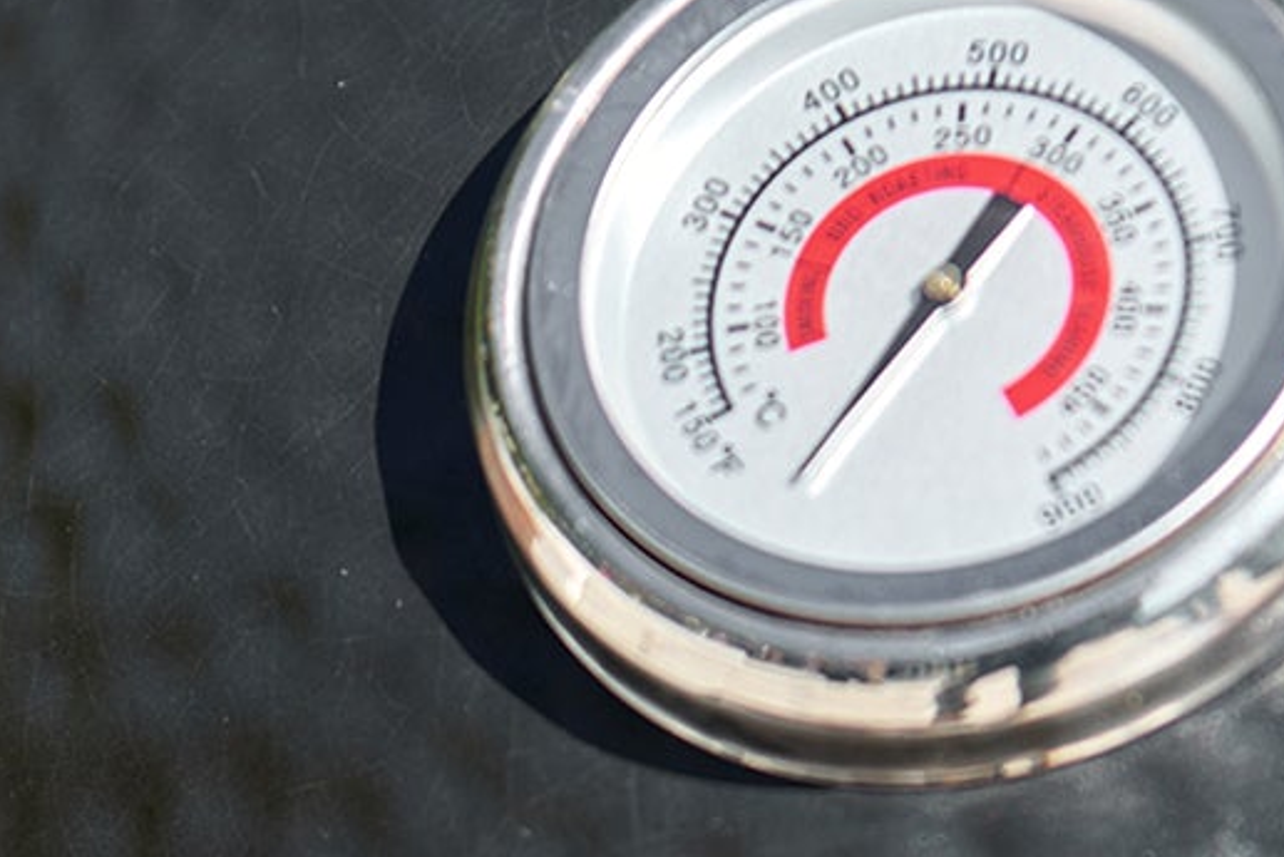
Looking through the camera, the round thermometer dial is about 20.3 inches away.
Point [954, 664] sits 20.0 inches from the camera.
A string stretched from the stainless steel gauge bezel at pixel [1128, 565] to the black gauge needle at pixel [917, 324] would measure 1.1 inches.
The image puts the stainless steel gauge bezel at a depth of 19.8 inches.
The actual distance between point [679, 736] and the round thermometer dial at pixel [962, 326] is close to 1.5 inches.
